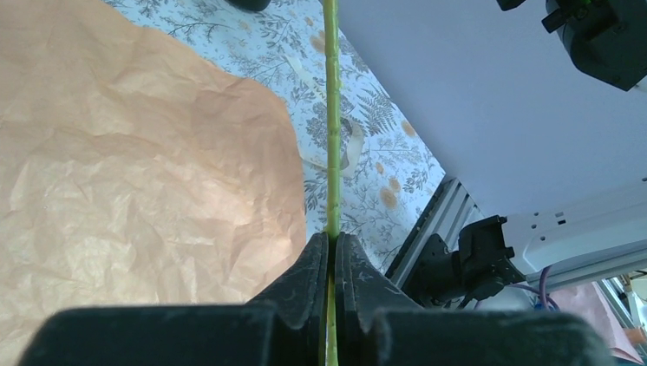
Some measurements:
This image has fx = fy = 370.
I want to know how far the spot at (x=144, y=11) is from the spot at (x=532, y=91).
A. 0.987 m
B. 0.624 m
B.
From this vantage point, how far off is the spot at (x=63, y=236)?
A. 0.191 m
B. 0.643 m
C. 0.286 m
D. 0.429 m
C.
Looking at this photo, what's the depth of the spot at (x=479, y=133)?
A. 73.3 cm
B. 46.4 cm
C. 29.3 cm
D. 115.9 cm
A.
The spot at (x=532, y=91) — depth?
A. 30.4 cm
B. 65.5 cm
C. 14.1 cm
B.
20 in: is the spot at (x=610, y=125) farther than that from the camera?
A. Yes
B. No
A.
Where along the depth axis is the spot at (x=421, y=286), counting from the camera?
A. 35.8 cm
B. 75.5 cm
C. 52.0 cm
C.
